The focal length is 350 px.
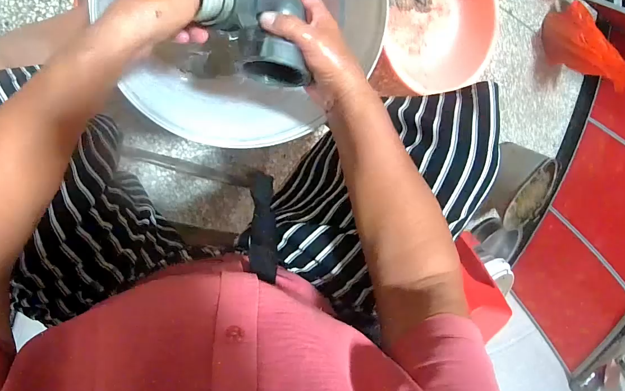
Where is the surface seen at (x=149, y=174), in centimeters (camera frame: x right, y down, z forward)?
(-34.5, -4.3, 67.8)

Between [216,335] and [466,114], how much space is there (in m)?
0.337

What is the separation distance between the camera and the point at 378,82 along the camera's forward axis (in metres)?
0.773

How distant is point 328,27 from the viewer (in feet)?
0.962

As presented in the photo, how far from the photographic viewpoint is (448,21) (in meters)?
0.741

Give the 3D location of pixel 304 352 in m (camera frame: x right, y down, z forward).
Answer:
(-0.001, 0.098, 0.201)

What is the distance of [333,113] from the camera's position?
31.9 cm

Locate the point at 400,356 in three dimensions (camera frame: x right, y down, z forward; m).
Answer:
(0.075, 0.125, 0.246)

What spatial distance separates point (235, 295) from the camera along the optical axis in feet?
0.740

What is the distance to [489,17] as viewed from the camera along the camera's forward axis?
2.195 feet

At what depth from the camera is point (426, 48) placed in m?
0.761

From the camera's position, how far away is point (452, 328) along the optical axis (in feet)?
0.788

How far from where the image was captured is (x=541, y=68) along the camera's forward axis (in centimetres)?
96.5
